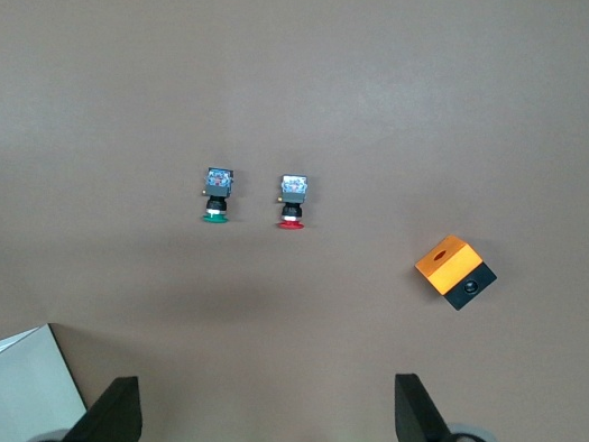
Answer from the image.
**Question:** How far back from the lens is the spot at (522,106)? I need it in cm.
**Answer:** Close to 62.0cm.

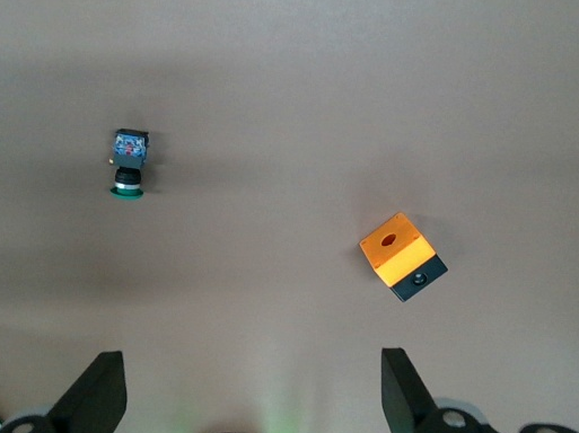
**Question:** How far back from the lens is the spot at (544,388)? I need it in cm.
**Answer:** Close to 75.9cm.

